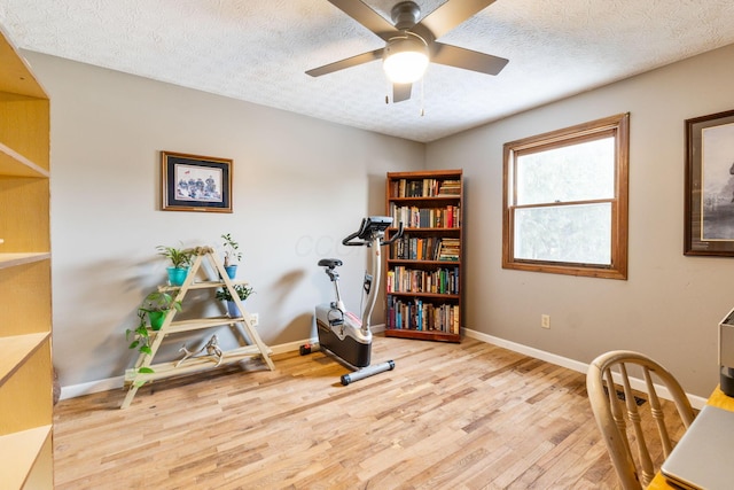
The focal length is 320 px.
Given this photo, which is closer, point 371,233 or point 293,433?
point 293,433

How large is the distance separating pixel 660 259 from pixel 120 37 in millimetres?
3800

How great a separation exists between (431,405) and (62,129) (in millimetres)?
3120

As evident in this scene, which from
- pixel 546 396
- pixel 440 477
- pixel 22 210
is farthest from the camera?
pixel 546 396

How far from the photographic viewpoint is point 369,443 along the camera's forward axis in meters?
1.72

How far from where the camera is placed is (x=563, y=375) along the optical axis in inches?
101

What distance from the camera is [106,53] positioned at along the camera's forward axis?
207cm

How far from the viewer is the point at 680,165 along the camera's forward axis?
2.11 meters

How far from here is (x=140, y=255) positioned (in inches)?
94.0

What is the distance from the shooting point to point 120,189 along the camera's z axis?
2.31 meters

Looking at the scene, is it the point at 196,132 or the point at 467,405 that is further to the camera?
the point at 196,132

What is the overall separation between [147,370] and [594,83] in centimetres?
384

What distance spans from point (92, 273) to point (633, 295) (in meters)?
3.93

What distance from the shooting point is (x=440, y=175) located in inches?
136

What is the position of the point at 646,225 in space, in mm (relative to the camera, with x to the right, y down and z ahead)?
(2009, -140, 2270)

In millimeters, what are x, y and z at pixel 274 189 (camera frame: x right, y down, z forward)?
(-867, -517, 2961)

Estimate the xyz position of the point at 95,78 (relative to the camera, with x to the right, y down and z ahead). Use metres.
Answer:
(-1.91, -1.17, 2.23)

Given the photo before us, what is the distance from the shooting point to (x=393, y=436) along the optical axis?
1787 millimetres

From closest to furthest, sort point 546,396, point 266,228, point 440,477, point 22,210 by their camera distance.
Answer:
point 22,210 → point 440,477 → point 546,396 → point 266,228

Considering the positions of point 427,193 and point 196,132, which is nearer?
point 196,132

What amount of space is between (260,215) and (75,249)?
1.30 meters

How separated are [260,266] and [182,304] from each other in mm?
681

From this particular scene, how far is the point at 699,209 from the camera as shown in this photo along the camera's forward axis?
2027mm
